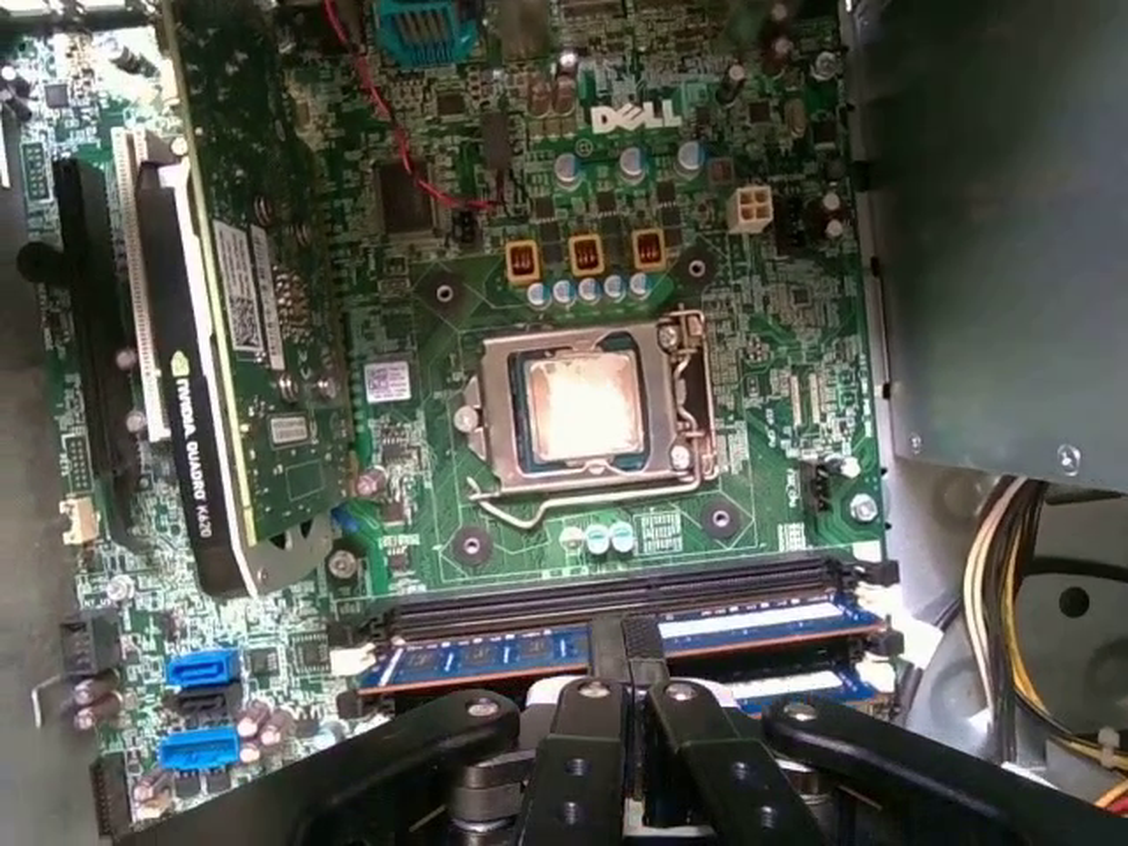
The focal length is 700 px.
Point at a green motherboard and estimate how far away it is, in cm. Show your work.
Position in the image: (538, 316)
Endpoints: (55, 419), (864, 316)
Size in pixels = √((864 − 55)² + (419 − 316)²) = 816 px
Physical size ≈ 24.4 cm
Depth = focal length × physical size ÷ size in pixels = 700 × 24.4 ÷ 816 = 20.9 cm
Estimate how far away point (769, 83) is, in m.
0.20
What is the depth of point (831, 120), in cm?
20.5
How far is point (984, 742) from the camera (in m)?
0.23
